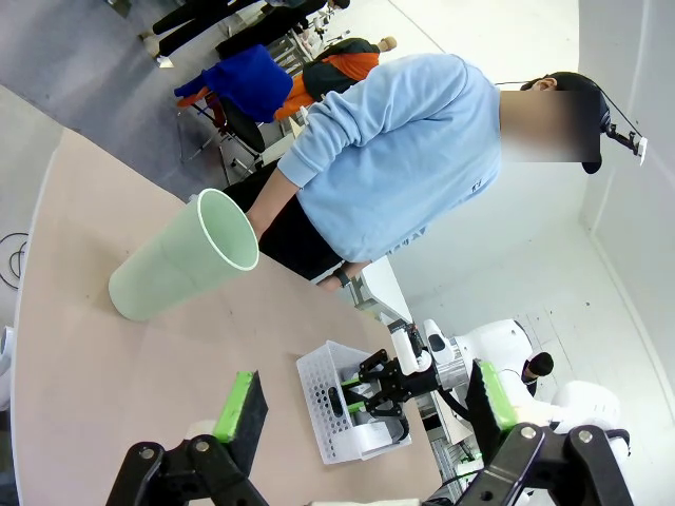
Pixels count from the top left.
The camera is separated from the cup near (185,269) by 325 mm.
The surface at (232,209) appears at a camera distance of 374 mm.
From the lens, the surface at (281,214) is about 890 mm away.
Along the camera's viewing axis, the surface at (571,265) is 3355 mm out.
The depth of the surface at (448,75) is 706 mm.
